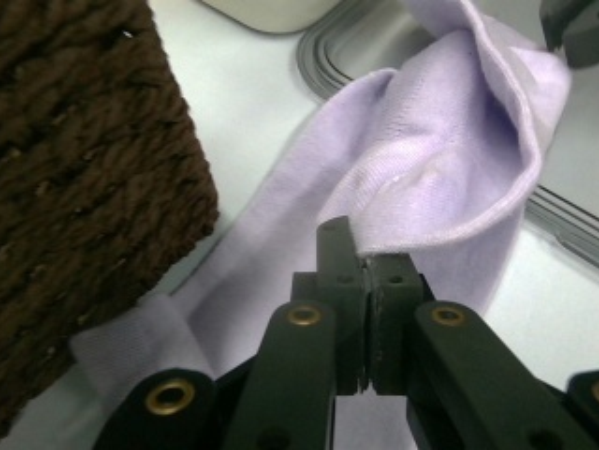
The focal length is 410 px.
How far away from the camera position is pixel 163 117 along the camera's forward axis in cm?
8.8

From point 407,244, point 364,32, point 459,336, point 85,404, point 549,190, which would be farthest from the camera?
point 364,32

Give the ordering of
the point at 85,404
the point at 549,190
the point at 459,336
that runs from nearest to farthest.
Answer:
the point at 459,336, the point at 85,404, the point at 549,190

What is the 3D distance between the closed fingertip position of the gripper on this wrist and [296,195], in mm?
27

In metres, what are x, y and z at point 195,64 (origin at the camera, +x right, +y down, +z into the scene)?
(-0.044, -0.068, 0.173)

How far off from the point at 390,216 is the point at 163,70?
0.06 m

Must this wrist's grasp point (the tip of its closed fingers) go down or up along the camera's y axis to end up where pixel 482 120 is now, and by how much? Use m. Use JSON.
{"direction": "up", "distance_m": 0.036}

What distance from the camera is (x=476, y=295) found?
107 mm

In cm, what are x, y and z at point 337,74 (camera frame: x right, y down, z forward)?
(1.6, -6.3, 16.9)

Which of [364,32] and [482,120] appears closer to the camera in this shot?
[482,120]

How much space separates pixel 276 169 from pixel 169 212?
39 millimetres

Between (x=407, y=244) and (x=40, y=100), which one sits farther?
(x=407, y=244)

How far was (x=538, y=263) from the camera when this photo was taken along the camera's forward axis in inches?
5.15

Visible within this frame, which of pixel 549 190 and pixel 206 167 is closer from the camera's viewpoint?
pixel 206 167

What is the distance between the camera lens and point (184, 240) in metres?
0.12

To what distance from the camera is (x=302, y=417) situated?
49 millimetres

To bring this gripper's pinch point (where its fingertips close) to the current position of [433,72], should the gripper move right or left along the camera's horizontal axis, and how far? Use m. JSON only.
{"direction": "right", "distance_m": 0.026}

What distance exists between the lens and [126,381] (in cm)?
9.3

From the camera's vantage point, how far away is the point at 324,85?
166mm

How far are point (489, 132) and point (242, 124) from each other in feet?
0.29

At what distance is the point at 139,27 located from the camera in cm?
7.0

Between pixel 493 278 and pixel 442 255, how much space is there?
27 mm

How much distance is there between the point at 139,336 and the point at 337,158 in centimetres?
8.0

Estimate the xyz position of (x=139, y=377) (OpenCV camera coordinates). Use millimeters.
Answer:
(-36, 35, 93)

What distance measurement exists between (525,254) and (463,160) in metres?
0.05

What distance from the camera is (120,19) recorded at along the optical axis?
0.219ft

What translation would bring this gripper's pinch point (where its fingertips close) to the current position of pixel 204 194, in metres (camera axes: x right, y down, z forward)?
(-0.042, -0.016, 0.008)
